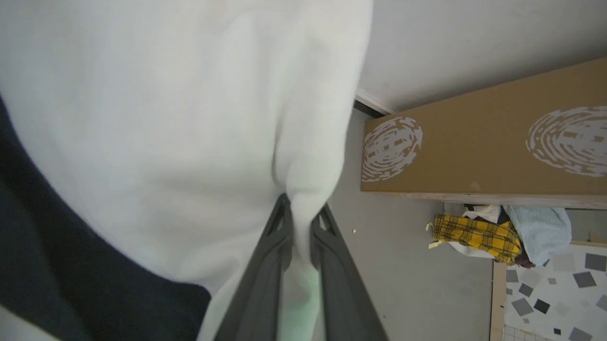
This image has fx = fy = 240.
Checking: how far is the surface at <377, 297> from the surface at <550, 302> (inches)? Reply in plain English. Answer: The estimated distance from the surface at <550, 302> to the surface at <377, 297> is 47.2 inches.
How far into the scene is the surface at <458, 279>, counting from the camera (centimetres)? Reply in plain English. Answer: The surface at <458, 279> appears at a camera distance of 113.5 centimetres.
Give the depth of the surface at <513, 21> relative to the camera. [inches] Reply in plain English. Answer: Along the camera's viewing axis, the surface at <513, 21> is 16.3 inches out.
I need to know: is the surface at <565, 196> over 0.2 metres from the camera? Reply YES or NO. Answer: YES
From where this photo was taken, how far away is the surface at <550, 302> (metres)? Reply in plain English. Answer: The range from the camera to the surface at <550, 302> is 1.162 metres.
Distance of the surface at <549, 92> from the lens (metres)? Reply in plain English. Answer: In camera coordinates, the surface at <549, 92> has a depth of 0.438 metres.
